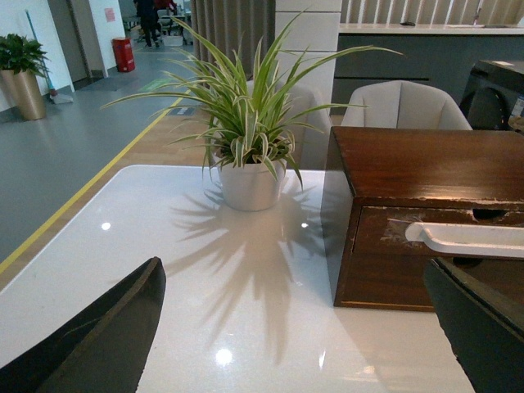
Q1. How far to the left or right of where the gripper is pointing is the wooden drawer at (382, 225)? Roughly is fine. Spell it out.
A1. one hundred forty-eight millimetres right

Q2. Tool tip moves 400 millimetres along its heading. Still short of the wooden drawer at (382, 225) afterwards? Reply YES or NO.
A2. NO

